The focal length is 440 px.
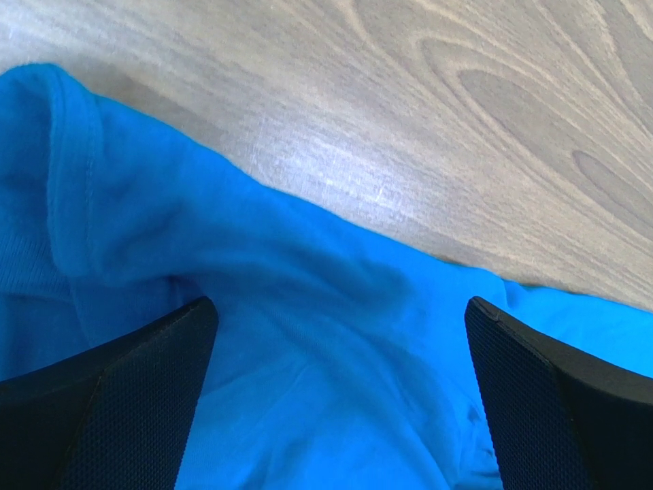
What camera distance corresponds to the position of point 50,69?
0.118 meters

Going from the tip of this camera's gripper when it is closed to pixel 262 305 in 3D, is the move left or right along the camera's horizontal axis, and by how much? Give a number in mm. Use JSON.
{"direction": "left", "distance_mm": 28}

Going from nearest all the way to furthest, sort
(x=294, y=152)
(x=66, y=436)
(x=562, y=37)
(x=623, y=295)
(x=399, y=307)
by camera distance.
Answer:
(x=66, y=436), (x=294, y=152), (x=399, y=307), (x=562, y=37), (x=623, y=295)

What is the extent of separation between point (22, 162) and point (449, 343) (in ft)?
0.582

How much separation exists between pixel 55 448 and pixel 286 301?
0.099m

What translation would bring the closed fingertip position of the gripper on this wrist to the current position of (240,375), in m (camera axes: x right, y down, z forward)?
(-0.037, 0.028, 0.019)

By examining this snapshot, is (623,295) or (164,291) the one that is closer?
(164,291)

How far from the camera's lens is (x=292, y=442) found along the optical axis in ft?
0.593

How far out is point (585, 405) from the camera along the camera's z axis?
0.225 ft

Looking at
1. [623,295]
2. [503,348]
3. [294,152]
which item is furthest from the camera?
[623,295]

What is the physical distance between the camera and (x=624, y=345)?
310mm

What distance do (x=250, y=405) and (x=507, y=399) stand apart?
0.101 meters

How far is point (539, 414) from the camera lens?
0.285ft

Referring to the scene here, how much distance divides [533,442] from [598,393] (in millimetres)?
31

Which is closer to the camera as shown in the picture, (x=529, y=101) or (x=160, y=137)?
(x=160, y=137)

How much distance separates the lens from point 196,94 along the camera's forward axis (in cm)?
14.0

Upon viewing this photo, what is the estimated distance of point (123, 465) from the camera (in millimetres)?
93

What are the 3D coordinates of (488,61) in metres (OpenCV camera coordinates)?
(0.071, -0.081, 0.191)

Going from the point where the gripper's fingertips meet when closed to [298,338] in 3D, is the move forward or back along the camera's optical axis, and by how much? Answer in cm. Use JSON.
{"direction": "forward", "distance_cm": 2.5}

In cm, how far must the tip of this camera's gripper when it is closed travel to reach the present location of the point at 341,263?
2.3

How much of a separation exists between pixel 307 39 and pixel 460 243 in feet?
0.379

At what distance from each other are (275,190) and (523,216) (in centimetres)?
14.1

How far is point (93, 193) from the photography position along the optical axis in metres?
0.127

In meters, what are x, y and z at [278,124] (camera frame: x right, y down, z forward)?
(-0.016, -0.042, 0.155)

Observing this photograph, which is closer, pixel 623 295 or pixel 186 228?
pixel 186 228

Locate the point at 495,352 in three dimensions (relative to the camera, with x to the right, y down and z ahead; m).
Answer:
(0.045, 0.029, 0.115)

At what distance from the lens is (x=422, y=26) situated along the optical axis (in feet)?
0.561
